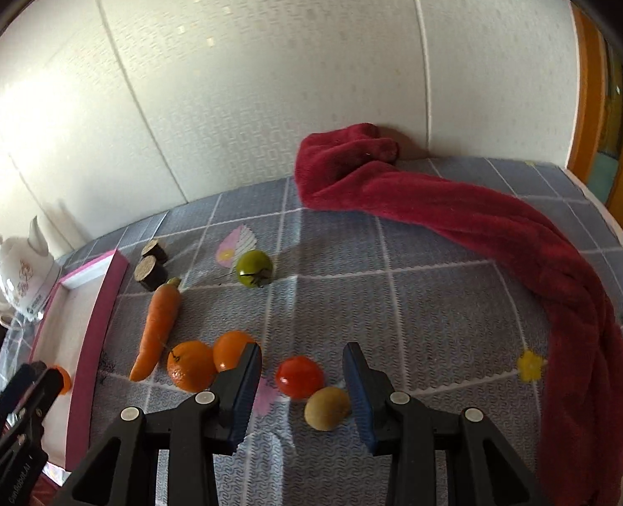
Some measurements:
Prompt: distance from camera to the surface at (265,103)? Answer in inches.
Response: 11.5 inches.

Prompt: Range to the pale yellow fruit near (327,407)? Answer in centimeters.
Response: 12.5 centimeters.

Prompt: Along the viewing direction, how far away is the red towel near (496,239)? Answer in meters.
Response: 0.180 meters.

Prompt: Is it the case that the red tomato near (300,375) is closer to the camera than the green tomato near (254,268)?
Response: Yes.

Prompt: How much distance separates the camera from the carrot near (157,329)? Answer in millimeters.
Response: 190 millimeters.

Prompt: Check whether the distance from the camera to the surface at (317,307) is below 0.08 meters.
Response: No.

